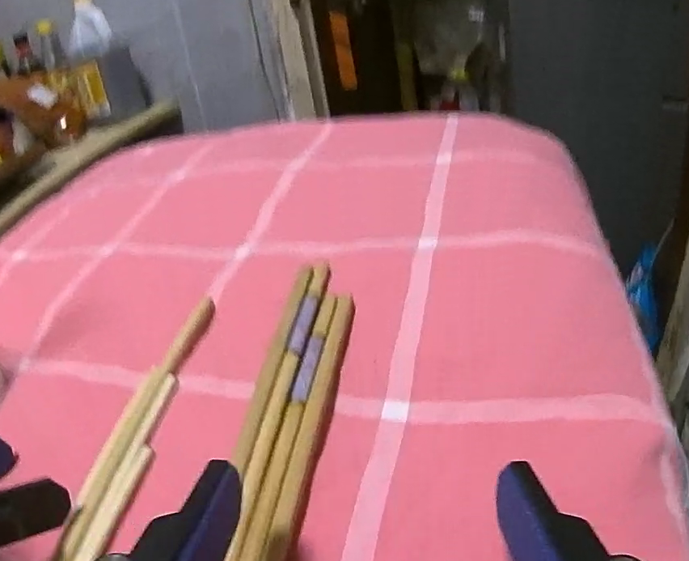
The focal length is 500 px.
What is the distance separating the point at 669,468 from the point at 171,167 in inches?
16.40

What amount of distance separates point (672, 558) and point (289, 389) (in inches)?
5.83

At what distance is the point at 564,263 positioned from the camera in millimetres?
226

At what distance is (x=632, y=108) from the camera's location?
3.127 ft

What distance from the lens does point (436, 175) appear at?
0.315m

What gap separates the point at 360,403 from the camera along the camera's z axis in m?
0.184

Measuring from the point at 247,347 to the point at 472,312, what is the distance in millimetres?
100

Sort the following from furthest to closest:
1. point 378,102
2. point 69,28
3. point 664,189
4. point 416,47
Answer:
1. point 416,47
2. point 378,102
3. point 664,189
4. point 69,28

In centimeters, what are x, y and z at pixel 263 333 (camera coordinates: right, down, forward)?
(-3.7, 2.4, 22.6)

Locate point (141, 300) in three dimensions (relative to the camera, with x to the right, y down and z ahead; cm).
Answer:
(-11.3, 0.9, 26.3)

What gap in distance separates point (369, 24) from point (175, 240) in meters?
1.301

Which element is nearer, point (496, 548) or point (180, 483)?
point (496, 548)

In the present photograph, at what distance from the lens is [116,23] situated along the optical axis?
2.472ft

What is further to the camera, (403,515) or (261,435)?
(261,435)

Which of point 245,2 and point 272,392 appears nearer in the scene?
point 272,392

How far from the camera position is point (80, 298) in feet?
0.910

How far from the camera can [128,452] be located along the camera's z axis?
17.6 centimetres

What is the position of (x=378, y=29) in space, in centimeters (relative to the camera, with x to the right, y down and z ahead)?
(9.9, -78.2, 140.5)

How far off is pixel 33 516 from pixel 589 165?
119.7cm

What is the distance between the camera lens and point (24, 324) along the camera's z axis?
0.888 feet

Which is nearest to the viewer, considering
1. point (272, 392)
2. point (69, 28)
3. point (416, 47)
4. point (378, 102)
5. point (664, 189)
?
point (272, 392)

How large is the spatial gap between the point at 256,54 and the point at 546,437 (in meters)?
0.767

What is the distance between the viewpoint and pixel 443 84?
72.17 inches
